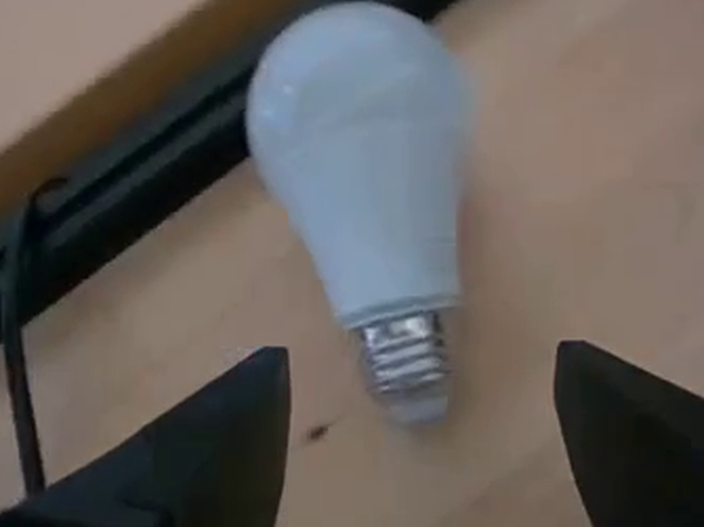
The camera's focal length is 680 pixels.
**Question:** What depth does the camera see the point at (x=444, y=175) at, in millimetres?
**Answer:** ~163 mm

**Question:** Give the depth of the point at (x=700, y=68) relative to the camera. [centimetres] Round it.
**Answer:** ~19 cm

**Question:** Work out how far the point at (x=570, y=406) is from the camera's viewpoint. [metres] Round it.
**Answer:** ~0.10 m

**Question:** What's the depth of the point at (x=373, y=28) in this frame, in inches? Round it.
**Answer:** ~6 in

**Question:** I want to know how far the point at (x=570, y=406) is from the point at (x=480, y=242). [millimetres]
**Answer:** ~91 mm

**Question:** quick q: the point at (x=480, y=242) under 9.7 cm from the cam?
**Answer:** No

